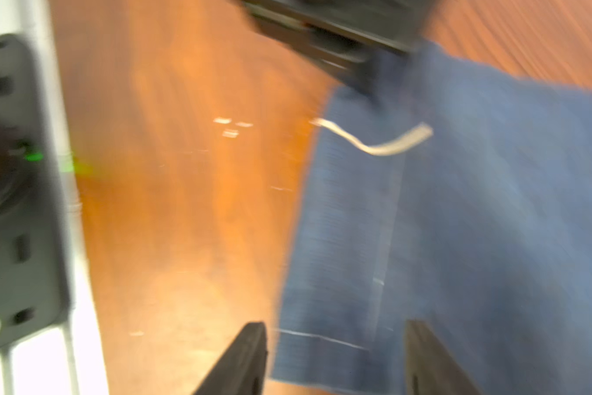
how much distance between gripper fingers and the cloth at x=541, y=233
Answer:
~17.5 centimeters
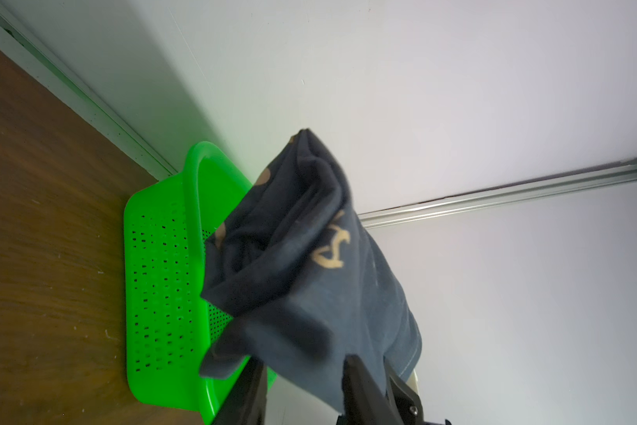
how much distance between gripper fingers and the green basket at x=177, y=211
Answer:
~19.4 centimeters
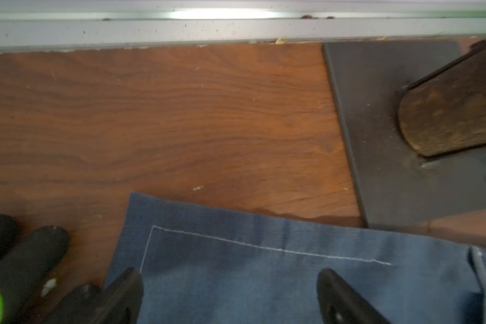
how much distance between gripper fingers and the fabric at x=227, y=266
Answer:
~4.1 centimeters
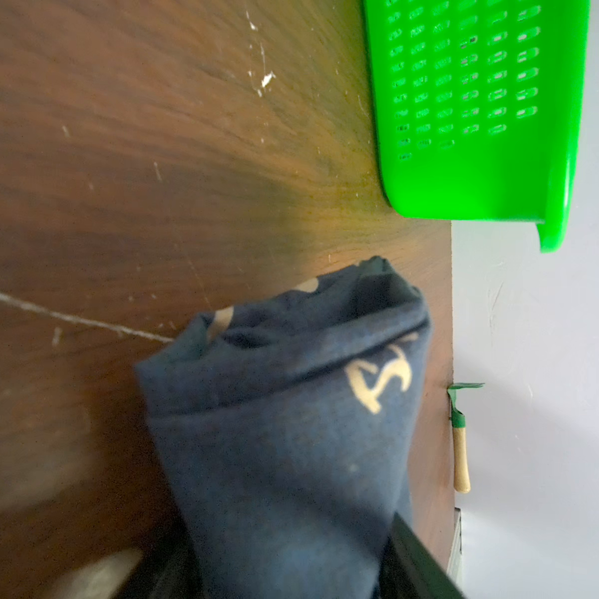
how much distance between gripper fingers and the green basket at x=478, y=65
Answer:
~21.4 centimeters
